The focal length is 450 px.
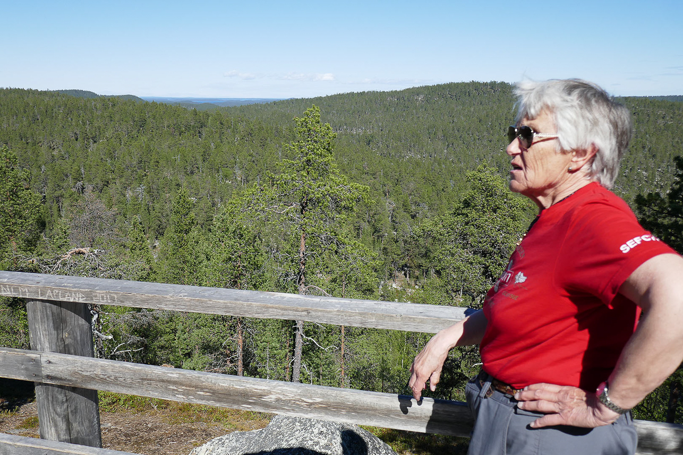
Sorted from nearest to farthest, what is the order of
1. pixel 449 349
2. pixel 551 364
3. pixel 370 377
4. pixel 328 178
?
pixel 551 364 → pixel 449 349 → pixel 328 178 → pixel 370 377

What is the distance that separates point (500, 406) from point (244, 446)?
2.89m

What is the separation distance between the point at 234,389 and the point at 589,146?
1640 millimetres

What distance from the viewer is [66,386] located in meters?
2.22

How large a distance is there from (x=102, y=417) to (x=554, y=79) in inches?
262

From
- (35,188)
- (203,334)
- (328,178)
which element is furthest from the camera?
(35,188)

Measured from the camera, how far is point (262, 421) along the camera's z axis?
6.66 metres

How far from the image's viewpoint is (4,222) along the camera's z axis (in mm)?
30828

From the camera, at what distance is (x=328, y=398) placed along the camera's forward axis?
1.85m

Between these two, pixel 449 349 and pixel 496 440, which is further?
pixel 449 349

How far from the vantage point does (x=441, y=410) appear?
1.76 meters

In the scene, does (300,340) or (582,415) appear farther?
(300,340)

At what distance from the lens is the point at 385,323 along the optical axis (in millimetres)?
1852

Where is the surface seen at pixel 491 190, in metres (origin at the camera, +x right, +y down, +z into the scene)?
(6.38, -1.56, 19.20)

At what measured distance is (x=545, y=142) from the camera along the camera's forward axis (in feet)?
4.65

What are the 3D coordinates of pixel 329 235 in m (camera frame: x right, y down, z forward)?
(-0.34, 0.23, 12.77)

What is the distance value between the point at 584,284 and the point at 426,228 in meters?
25.5

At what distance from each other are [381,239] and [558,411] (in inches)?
2974

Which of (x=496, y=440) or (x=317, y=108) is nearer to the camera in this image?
(x=496, y=440)

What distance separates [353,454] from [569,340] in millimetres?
2632

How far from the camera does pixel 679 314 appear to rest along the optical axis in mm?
957

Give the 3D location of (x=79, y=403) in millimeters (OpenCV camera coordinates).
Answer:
(-1332, 895, 2293)

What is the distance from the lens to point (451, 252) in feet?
61.8
